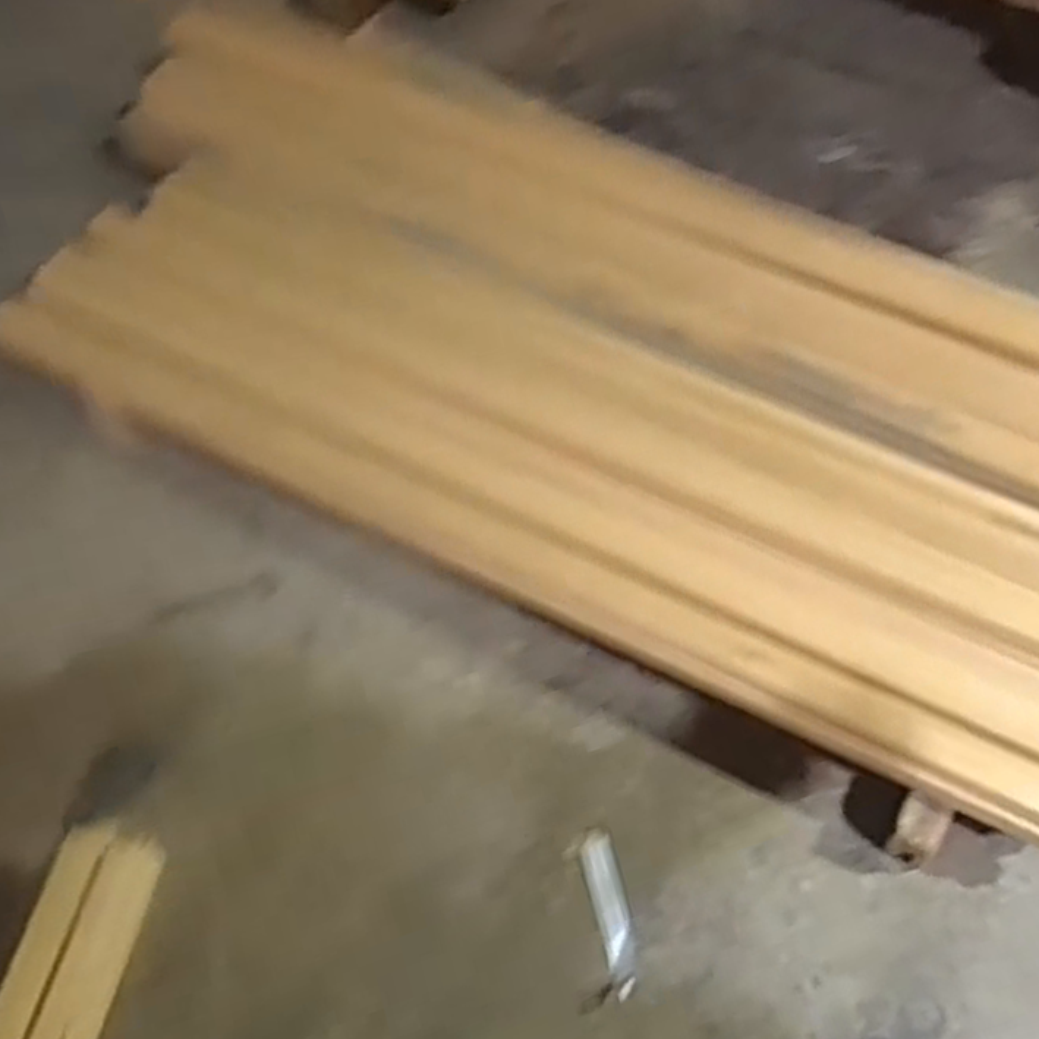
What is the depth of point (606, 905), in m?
1.282
